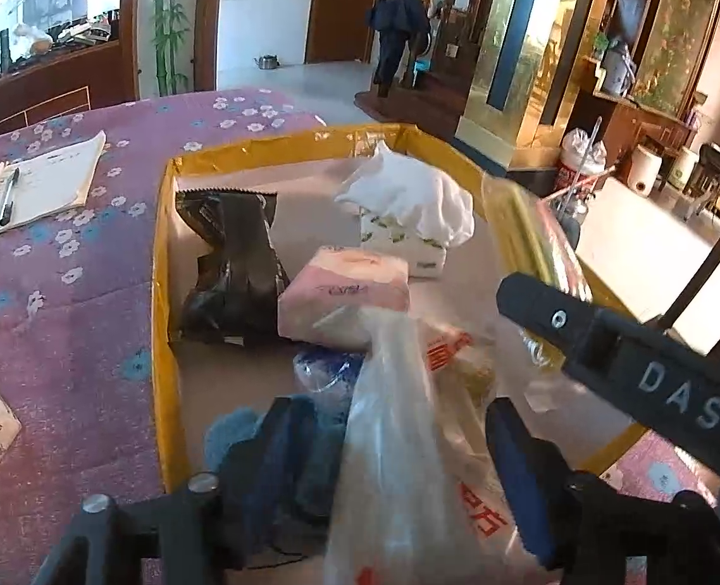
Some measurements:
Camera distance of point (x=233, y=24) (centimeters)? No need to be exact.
332 centimeters.
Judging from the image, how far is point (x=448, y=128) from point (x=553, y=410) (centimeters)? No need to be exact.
254 centimeters.
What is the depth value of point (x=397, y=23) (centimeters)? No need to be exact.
236 centimeters.
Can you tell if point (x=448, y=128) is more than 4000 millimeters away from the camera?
No.
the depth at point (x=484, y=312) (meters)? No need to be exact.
0.23 meters.
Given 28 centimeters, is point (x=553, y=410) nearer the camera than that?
Yes.
